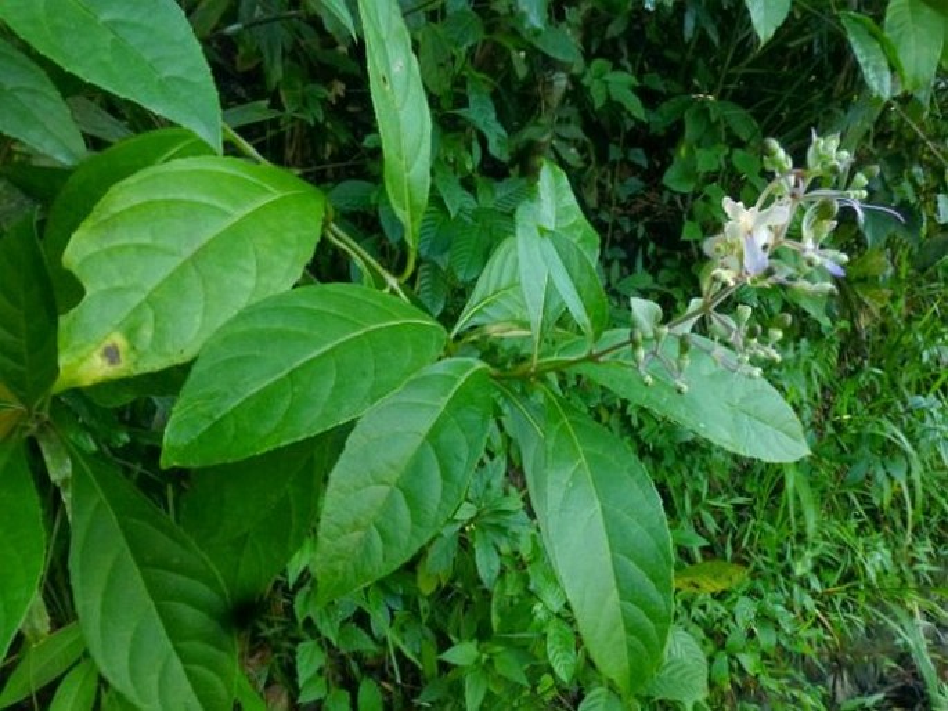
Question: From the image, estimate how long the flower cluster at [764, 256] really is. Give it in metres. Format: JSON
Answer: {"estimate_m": 0.148}

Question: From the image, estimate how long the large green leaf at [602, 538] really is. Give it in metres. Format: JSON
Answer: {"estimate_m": 0.132}

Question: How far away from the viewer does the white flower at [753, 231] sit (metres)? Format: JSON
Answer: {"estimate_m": 0.720}

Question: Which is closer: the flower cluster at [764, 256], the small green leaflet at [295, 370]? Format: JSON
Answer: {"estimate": "small green leaflet"}

